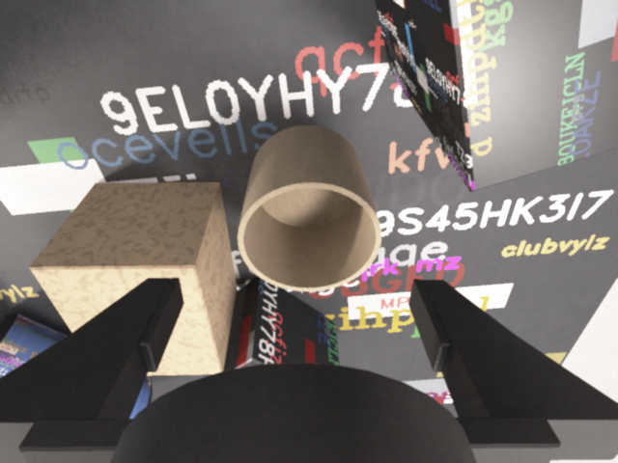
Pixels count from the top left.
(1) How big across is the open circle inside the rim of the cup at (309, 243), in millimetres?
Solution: 54
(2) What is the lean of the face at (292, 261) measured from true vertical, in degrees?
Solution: 0
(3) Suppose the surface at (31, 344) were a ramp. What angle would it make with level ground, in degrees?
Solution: 78
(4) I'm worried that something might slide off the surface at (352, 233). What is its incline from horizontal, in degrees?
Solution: 89
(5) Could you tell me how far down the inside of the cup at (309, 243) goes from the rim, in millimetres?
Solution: 44
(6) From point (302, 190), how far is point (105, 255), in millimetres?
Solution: 92
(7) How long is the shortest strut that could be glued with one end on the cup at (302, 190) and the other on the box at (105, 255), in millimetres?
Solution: 16
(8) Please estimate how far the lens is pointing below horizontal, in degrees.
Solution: 51
